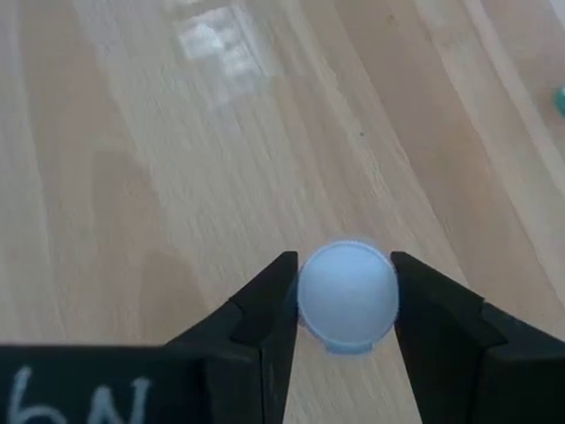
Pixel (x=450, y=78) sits 227 mm from the camera.
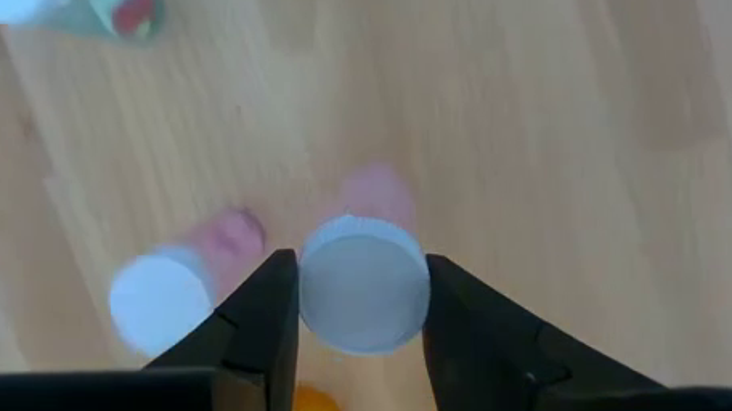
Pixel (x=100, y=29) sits 152 mm from the camera.
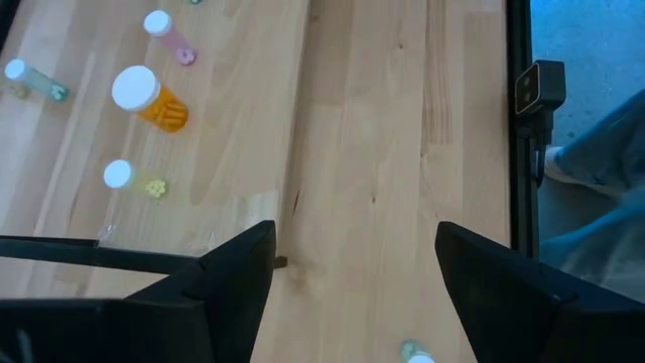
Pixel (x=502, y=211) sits 352 mm from the camera.
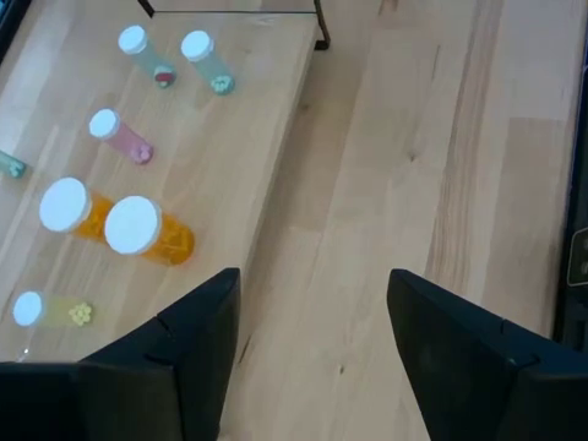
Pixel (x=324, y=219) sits 376 mm from the camera.
